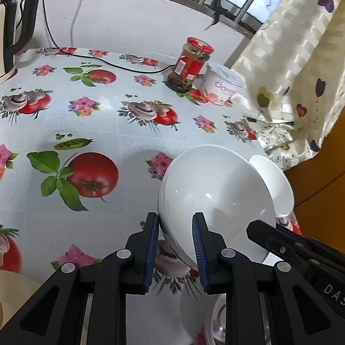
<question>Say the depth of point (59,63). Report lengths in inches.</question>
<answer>12.6 in from the camera.</answer>
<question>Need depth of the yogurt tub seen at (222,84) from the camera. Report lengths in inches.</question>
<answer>16.0 in or so.</answer>
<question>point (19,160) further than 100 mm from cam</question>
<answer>Yes.</answer>
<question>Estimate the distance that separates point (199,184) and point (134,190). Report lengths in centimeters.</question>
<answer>I'd say 9.5 cm.</answer>
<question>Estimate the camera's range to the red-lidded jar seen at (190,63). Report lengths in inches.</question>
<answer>13.9 in from the camera.</answer>
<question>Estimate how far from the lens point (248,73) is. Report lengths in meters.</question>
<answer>I'd say 0.511 m.</answer>
